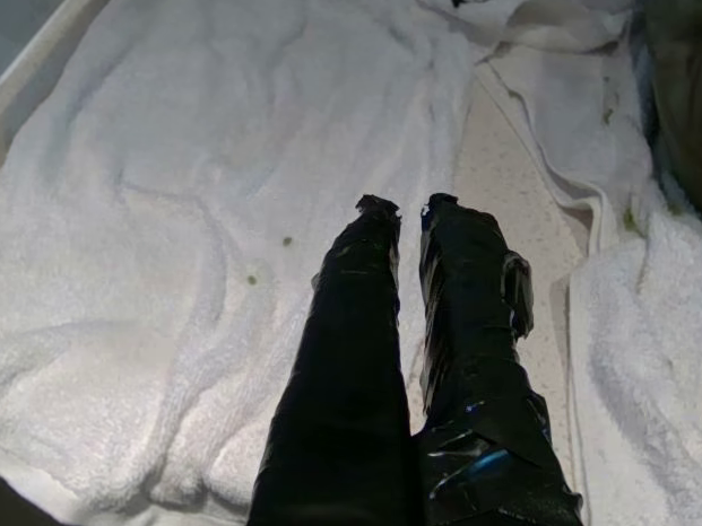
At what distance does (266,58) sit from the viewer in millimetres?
567

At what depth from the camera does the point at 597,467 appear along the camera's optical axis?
1.121 feet

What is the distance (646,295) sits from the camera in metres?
0.397

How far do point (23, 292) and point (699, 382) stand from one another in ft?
1.157

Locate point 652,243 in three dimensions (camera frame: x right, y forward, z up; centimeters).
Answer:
(16.6, 41.6, 1.0)

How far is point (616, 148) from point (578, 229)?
0.255 feet

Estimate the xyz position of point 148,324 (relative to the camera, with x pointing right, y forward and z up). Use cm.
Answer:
(-10.6, 37.9, -3.3)

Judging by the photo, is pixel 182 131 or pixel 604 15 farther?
pixel 604 15

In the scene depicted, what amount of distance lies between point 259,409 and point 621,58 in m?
0.413

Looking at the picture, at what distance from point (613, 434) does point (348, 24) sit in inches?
15.64

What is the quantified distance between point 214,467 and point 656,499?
0.653 feet

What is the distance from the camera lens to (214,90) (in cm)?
53.1

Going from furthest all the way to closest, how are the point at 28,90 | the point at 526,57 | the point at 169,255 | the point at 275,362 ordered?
1. the point at 526,57
2. the point at 28,90
3. the point at 169,255
4. the point at 275,362

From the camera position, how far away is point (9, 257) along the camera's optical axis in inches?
15.81

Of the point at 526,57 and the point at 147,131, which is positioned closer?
the point at 147,131

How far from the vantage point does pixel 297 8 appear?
61.9cm

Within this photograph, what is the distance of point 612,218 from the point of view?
0.451m

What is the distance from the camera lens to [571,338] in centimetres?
38.9

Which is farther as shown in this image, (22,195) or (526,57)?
(526,57)

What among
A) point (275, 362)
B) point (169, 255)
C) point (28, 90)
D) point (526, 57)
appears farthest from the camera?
point (526, 57)

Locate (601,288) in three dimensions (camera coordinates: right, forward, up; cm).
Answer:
(13.2, 39.8, -1.4)

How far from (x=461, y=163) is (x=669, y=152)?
5.03 inches

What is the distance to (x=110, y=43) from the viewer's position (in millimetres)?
548
